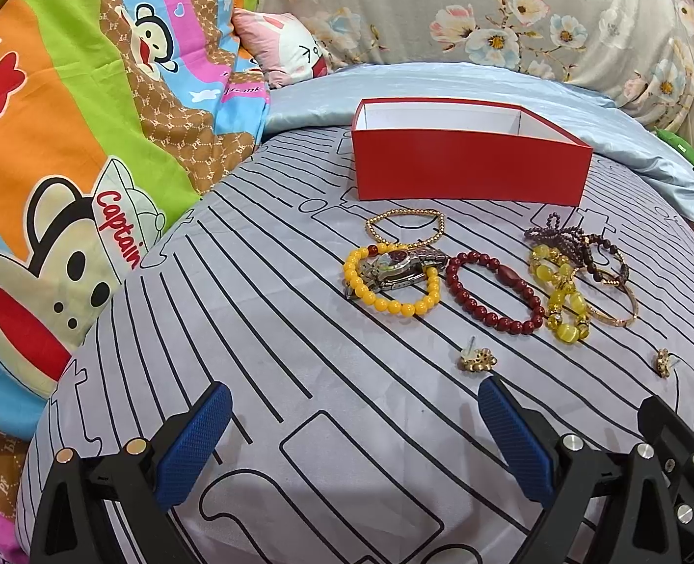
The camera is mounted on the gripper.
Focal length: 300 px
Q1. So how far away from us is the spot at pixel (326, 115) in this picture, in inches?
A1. roughly 17.5 in

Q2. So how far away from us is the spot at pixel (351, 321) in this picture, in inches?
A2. roughly 6.6 in

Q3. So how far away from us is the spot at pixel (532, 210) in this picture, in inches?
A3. roughly 9.1 in

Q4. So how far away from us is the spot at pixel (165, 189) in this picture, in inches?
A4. roughly 11.3 in

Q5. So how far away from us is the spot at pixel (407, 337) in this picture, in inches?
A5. roughly 6.2 in

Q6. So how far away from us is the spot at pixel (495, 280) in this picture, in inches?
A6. roughly 7.0 in

